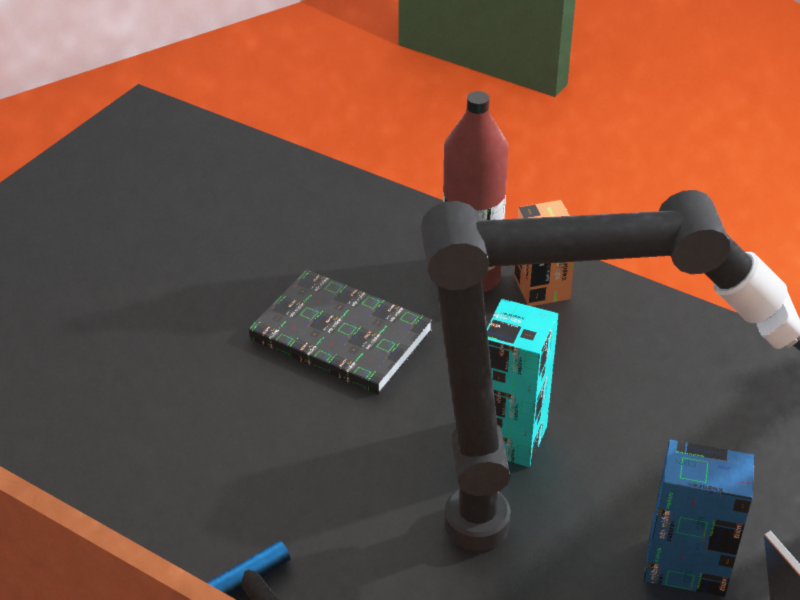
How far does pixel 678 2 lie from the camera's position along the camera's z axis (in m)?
4.300

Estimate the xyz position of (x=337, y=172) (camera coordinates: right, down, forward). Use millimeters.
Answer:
(-101, -207, 2119)

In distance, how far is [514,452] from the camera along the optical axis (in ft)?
5.417

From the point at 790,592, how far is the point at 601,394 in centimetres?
46.3

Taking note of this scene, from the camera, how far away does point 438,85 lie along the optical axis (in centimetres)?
394.8

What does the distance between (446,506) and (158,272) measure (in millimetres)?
626

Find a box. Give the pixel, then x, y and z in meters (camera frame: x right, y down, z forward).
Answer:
(522,375), at (0.146, 0.090, 1.555)

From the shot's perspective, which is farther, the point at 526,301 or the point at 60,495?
the point at 526,301

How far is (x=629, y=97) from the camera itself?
3.893 meters

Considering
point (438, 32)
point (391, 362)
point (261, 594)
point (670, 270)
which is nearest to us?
point (261, 594)

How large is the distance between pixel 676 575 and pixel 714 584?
44mm

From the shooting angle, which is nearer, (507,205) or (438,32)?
(507,205)

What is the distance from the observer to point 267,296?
1.901 metres

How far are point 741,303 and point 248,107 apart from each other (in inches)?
105.79

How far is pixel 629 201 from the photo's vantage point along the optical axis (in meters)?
3.526

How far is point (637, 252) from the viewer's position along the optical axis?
1.318 meters

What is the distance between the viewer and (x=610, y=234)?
1.301 m

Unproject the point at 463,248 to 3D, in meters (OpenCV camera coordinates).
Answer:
(0.061, -0.049, 1.244)
